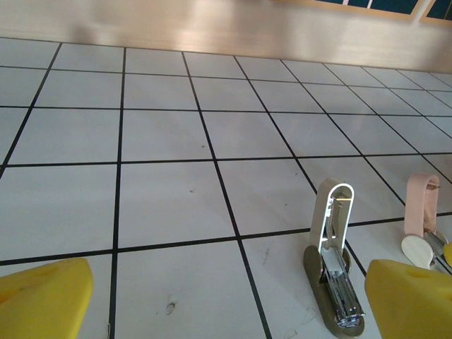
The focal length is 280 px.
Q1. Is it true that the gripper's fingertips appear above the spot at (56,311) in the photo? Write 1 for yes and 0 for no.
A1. 1

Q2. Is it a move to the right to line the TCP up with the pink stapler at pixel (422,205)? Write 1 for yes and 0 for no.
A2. 1

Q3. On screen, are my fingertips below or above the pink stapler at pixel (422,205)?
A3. below

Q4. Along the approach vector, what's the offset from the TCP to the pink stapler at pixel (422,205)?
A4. approx. 131 mm

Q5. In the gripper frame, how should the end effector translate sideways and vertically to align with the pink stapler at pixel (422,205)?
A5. right 167 mm / down 59 mm

